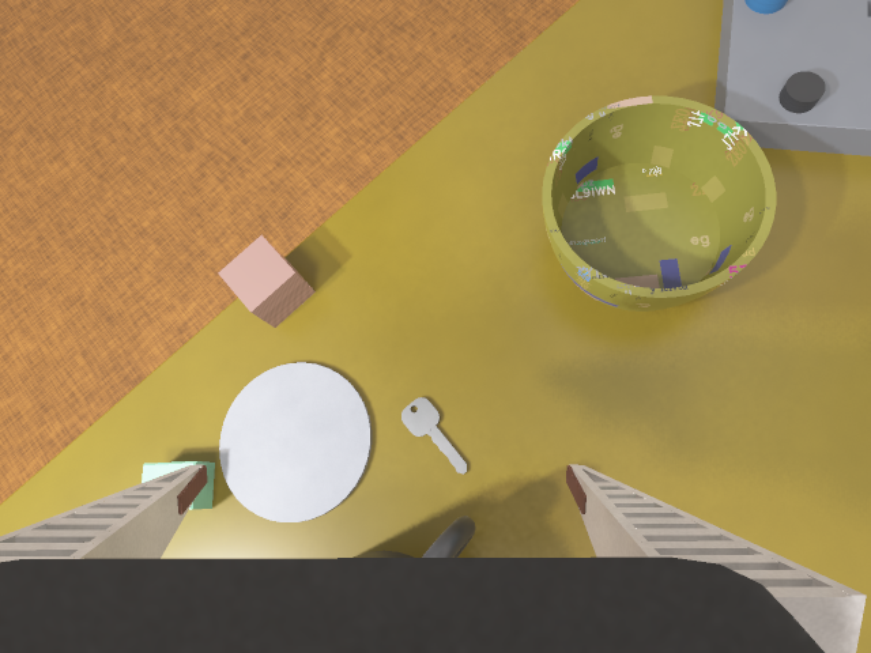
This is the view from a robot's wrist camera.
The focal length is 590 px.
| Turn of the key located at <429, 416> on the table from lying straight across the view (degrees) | 51 deg |
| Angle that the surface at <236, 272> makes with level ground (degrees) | 0 deg |
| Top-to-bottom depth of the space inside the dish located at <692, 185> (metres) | 0.045 m |
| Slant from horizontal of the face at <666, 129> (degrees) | 81 deg |
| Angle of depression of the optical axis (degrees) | 72 deg |
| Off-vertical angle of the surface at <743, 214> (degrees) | 9 deg |
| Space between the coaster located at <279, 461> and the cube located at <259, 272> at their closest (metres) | 0.025 m |
